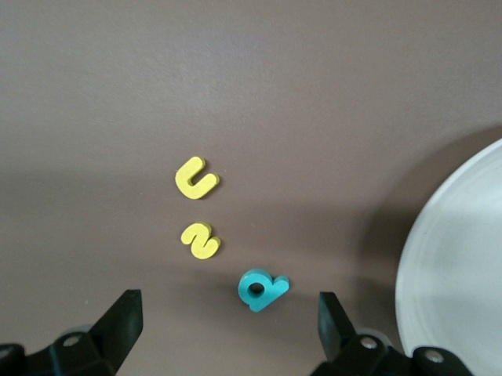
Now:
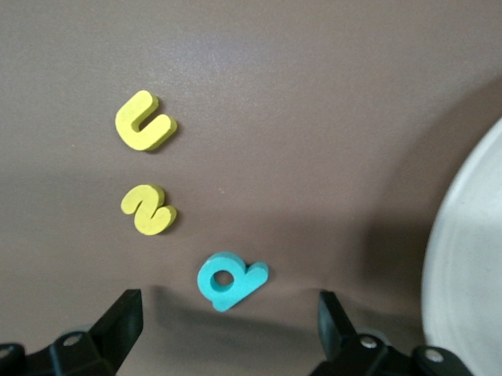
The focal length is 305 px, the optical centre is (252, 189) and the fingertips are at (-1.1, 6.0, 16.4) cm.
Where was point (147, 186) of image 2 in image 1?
[200, 224]
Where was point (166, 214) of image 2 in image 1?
[214, 244]
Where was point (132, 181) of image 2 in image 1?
[188, 220]
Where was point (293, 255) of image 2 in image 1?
[306, 270]
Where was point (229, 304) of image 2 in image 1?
[261, 306]
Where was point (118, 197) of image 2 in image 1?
[179, 232]
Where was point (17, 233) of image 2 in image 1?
[102, 259]
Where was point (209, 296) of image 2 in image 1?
[247, 301]
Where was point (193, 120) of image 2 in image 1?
[231, 174]
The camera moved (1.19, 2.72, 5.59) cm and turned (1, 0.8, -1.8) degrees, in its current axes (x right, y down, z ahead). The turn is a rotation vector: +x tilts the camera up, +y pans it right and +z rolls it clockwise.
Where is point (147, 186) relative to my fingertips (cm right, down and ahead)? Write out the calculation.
Same point in image 1: (200, 224)
Lens distortion: small
Corrected for the turn = (200, 224) rotated by (-1, -0.8, 1.8) degrees = (194, 228)
Disparity in x = 194 - 147 = 47 px
Pixels from centre = 194 - 252 = -58 px
Depth = (focal length × move right - pixels from centre × move ahead) / disparity = (305 × 1.19 - (-58) × 5.59) / 47 = (362.95 - (-324.22)) / 47 = 687.17 / 47 = 14.6 cm
Right of the camera = (x - centre x) × depth / focal length = (147 - 252) × 14.6 / 305 = -5.0 cm
Down from the camera = (y - centre y) × depth / focal length = (186 - 189) × 14.6 / 305 = -0.1 cm
From the fingertips = (right, down, depth) - fingertips = (-5.0, -0.1, 14.6) - (-1.1, 6.0, 16.4) = (-3.9, -6.1, -1.8) cm
Between the fingers? no
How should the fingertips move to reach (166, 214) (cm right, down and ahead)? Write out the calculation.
Same point in image 1: (214, 244)
Lens distortion: small
Corrected for the turn = (214, 244) rotated by (-1, -0.8, 1.8) degrees = (208, 248)
Disparity in x = 208 - 166 = 42 px
Pixels from centre = 208 - 252 = -44 px
Depth = (focal length × move right - pixels from centre × move ahead) / disparity = (305 × 1.19 - (-44) × 5.59) / 42 = (362.95 - (-245.96)) / 42 = 608.91 / 42 = 14.5 cm
Right of the camera = (x - centre x) × depth / focal length = (166 - 252) × 14.5 / 305 = -4.1 cm
Down from the camera = (y - centre y) × depth / focal length = (214 - 189) × 14.5 / 305 = 1.2 cm
From the fingertips = (right, down, depth) - fingertips = (-4.1, 1.2, 14.5) - (-1.1, 6.0, 16.4) = (-3.0, -4.8, -1.9) cm
Between the fingers? no
